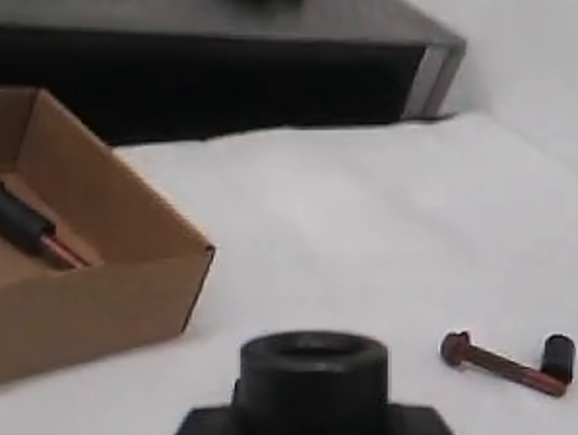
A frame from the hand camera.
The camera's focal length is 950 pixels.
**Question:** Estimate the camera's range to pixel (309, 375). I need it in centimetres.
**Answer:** about 10.6 centimetres

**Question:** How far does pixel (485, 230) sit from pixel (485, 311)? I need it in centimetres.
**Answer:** about 12.5 centimetres

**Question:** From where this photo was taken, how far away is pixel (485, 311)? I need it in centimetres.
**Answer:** about 59.8 centimetres

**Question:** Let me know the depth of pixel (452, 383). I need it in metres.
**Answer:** about 0.512 metres

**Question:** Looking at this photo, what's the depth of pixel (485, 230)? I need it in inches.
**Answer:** about 28.0 inches

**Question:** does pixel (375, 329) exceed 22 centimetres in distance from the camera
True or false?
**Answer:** true

